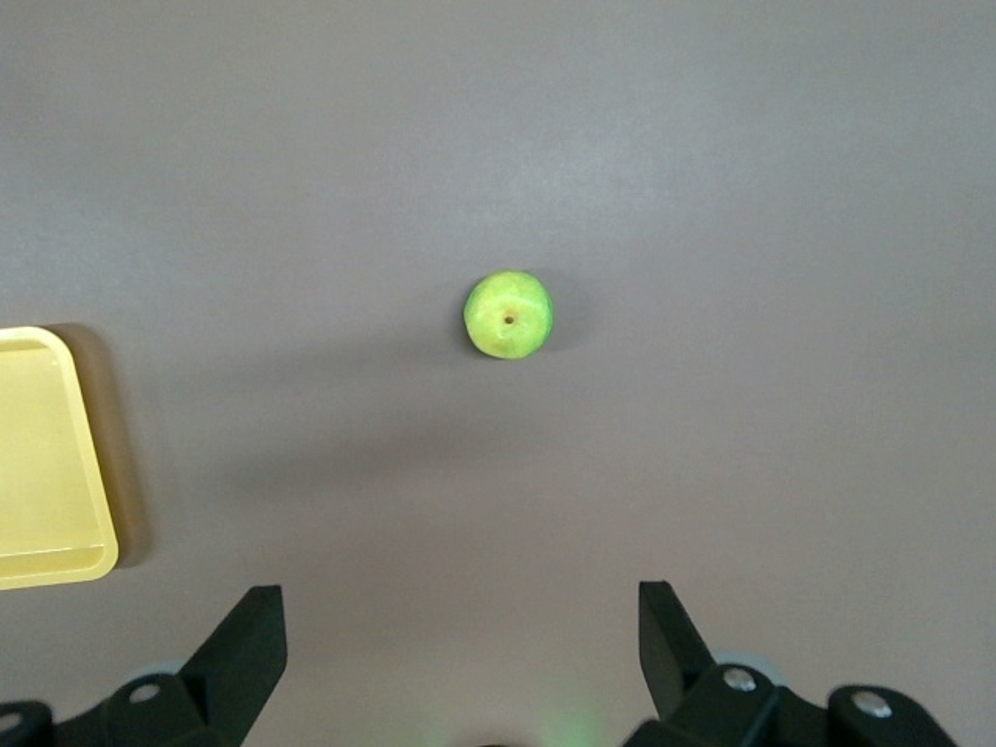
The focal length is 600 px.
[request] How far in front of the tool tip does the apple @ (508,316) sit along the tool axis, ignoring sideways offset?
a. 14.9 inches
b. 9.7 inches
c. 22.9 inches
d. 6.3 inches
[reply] a
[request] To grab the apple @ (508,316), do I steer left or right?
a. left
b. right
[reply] b
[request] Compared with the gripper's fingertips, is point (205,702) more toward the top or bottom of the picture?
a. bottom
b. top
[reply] a
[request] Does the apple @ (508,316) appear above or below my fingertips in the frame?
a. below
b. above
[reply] b
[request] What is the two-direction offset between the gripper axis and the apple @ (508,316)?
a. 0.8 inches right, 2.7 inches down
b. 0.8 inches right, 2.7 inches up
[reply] b
